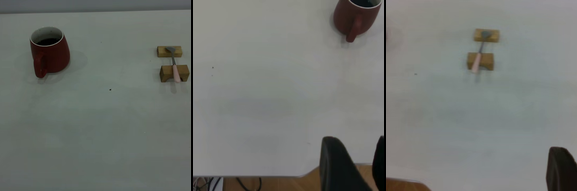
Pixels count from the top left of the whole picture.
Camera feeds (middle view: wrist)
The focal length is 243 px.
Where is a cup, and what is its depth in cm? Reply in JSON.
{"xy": [358, 16], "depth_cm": 51.7}
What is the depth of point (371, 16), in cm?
52.1
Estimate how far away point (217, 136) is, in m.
0.468
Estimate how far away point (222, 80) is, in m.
0.520
